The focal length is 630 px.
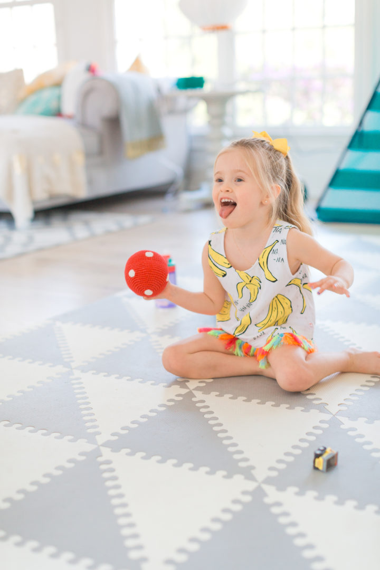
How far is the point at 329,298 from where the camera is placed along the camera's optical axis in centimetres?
190

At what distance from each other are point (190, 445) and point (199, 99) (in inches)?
137

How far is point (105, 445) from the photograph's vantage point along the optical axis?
1.07 meters

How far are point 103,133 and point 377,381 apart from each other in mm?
2775

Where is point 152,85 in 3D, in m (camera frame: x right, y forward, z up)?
(-0.23, 3.98, 1.25)

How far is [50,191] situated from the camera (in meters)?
3.33

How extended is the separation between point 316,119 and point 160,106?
3.34 feet

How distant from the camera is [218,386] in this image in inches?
51.1

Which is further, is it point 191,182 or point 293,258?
point 191,182

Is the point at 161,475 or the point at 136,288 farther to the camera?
the point at 136,288

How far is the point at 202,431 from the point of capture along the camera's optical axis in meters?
1.10

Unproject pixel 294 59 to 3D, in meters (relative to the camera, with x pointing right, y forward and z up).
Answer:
(0.67, 4.05, 1.44)

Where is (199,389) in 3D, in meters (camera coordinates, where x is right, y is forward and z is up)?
(0.02, 1.29, -0.21)

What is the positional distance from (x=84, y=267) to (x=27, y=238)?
27.3 inches

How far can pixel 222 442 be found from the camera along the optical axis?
1060 millimetres

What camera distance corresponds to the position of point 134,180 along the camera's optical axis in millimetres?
4035

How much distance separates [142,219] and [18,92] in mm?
1395

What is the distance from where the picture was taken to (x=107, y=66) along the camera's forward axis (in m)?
4.66

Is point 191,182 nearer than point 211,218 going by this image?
No

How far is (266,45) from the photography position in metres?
4.11

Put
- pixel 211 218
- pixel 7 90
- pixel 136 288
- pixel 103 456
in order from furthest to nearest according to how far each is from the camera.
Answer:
1. pixel 7 90
2. pixel 211 218
3. pixel 136 288
4. pixel 103 456

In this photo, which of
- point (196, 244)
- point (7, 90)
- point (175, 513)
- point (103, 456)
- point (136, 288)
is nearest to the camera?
point (175, 513)

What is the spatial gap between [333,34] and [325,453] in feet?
11.5
